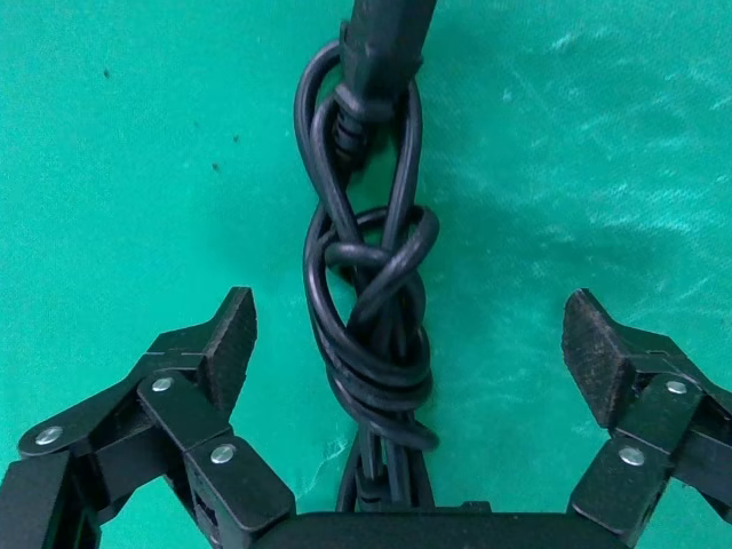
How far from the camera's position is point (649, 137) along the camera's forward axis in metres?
0.145

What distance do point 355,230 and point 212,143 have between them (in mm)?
61

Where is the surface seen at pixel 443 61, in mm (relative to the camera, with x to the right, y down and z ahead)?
(23, -64, 148)

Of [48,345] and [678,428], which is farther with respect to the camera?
[48,345]

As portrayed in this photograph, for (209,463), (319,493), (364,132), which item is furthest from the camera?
(319,493)

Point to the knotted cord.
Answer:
[373, 332]

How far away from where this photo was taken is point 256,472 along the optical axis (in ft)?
0.273

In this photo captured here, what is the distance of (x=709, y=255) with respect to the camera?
15.0 centimetres

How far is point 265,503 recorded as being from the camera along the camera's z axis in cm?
7.7

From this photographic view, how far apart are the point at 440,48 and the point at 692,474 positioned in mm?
128

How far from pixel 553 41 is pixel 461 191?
0.164 ft

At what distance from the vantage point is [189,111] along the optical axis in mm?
163

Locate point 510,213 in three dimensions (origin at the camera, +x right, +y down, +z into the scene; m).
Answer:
(0.046, -0.019, 0.156)

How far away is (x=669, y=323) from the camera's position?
0.157m

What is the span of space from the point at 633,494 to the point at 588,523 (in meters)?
0.012

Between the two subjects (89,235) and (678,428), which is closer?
(678,428)

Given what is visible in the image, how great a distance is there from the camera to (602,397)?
128mm

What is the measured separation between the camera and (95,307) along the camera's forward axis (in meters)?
0.185
